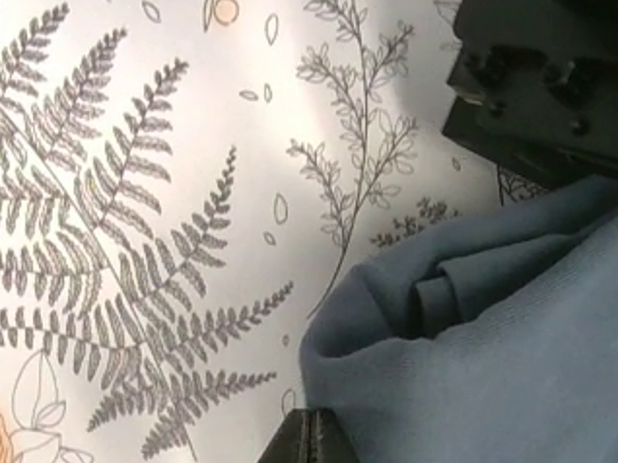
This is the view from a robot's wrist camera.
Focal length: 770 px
Of the spot at pixel <387, 271> and the spot at pixel <391, 384>, the more distant from the viewpoint is the spot at pixel <387, 271>.
Given the spot at pixel <173, 372> and the spot at pixel <599, 320>, the farther one from the lens is the spot at pixel <173, 372>.
As the crow flies, the spot at pixel <599, 320> to the spot at pixel <173, 372> is 5 inches.
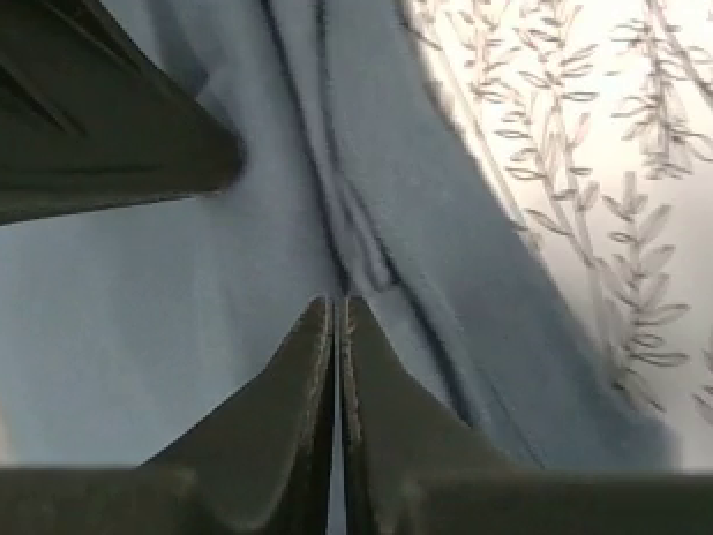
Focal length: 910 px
Given the spot at pixel <428, 63> and the spot at pixel <109, 443>, the farther one from the lens is the spot at pixel <109, 443>.
As the crow flies, the spot at pixel <428, 63> to the spot at pixel <271, 211> is 2 inches.
